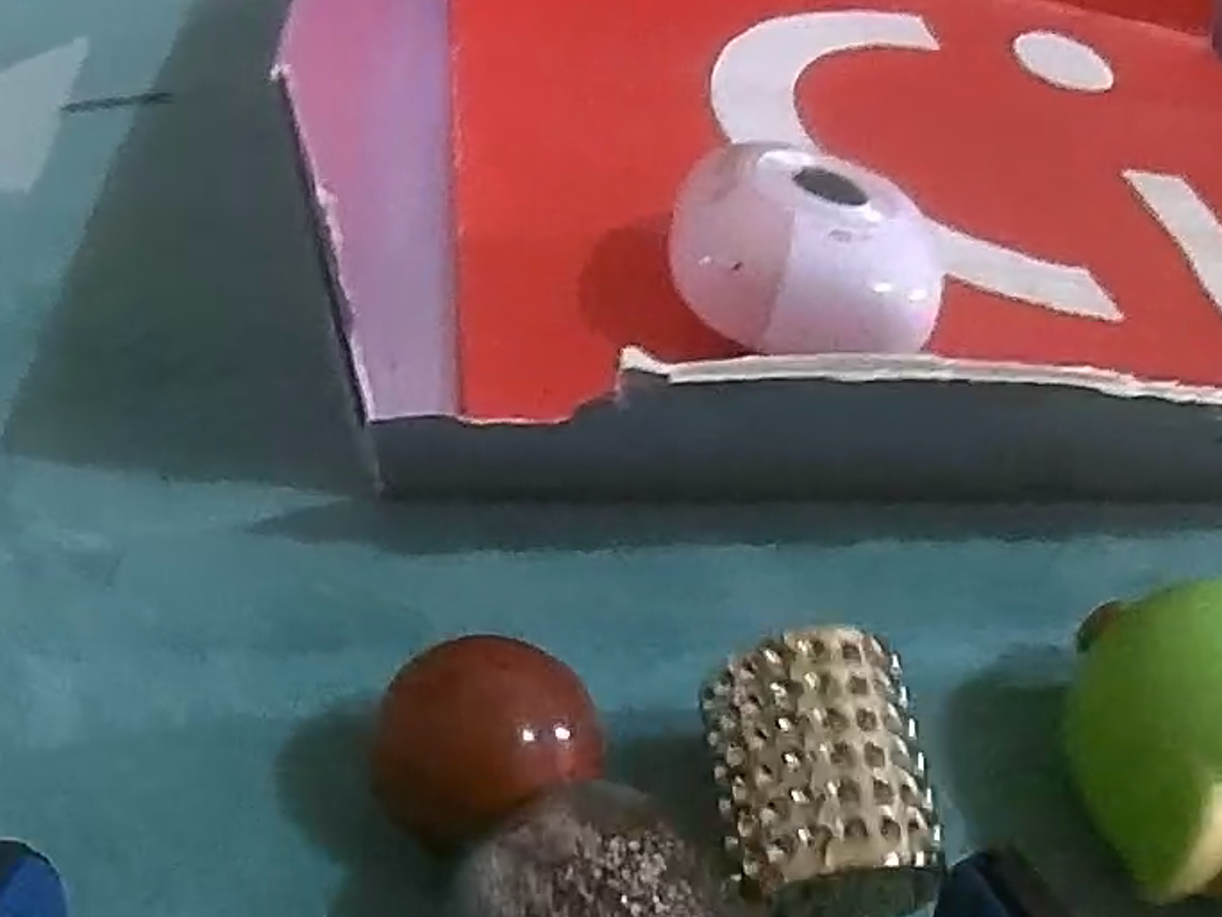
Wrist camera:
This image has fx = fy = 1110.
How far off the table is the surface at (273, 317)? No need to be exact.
0 inches

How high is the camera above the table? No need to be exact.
5 inches

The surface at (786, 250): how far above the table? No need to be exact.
1 inch

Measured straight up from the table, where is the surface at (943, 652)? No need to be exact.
0 inches

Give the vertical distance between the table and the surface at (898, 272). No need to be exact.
1 inch

